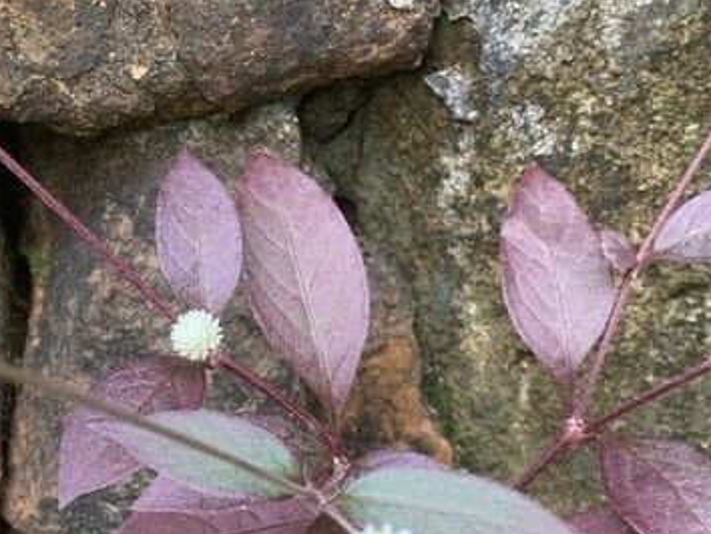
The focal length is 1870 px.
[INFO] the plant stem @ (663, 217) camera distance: 22.3 inches
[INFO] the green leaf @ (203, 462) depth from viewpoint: 18.8 inches
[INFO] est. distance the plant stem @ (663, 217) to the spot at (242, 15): 5.8 inches
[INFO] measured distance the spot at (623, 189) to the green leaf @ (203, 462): 8.8 inches
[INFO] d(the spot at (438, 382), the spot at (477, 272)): 1.9 inches
